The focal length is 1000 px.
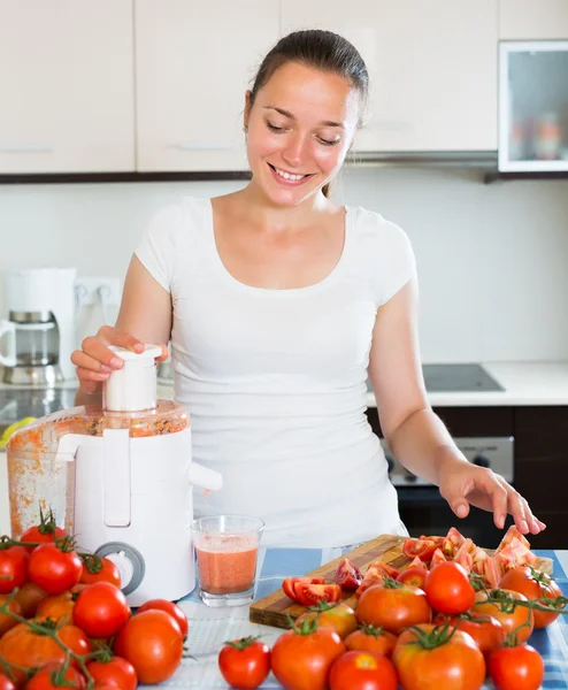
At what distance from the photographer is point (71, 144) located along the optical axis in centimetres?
271

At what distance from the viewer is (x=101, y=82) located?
105 inches

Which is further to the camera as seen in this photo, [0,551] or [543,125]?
[543,125]

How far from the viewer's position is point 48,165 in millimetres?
2717

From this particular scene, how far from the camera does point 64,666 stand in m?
0.76

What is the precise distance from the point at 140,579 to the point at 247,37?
194 cm

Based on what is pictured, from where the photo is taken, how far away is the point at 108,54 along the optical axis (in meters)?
2.67

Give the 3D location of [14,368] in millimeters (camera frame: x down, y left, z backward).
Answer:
(66, 760, -2809)

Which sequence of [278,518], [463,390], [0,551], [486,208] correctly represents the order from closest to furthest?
[0,551] → [278,518] → [463,390] → [486,208]

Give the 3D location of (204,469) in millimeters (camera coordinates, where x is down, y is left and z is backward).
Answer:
(141, 91, -1130)

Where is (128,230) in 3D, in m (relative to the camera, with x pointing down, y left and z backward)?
(-0.35, 0.47, -3.03)

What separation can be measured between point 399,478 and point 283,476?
45.8 inches

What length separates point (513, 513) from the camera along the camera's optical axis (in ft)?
3.71

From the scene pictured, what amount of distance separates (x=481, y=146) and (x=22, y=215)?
54.1 inches

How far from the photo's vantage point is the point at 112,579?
38.2 inches

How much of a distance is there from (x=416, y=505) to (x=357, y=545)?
1342 millimetres

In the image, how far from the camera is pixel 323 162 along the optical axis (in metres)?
1.42

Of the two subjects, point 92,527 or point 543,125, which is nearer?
point 92,527

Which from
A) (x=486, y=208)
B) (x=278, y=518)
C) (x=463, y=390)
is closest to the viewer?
(x=278, y=518)

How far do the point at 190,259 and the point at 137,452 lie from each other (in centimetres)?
51

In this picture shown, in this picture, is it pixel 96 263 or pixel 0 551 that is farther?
pixel 96 263

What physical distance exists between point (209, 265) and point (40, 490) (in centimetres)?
51

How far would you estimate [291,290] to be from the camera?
4.92 ft
